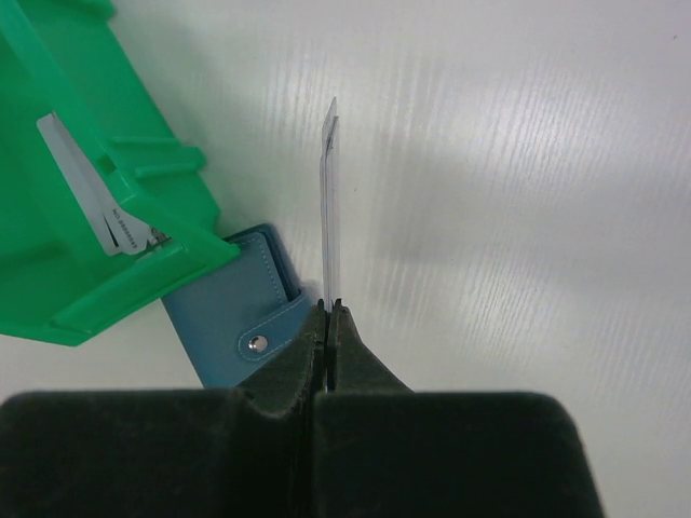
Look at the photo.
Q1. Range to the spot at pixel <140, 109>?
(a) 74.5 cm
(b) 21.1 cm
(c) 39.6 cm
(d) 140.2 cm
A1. b

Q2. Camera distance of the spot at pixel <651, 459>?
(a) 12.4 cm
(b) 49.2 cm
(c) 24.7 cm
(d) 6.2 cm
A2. c

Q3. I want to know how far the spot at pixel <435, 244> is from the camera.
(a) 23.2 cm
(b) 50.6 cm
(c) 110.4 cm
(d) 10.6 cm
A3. a

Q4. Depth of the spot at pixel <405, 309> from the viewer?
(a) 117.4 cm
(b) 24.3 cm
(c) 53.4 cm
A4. b

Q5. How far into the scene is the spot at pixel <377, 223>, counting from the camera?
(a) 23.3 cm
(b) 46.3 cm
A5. a

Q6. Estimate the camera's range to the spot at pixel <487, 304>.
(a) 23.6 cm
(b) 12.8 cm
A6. a

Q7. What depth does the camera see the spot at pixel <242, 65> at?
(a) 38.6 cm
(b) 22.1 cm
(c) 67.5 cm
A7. b

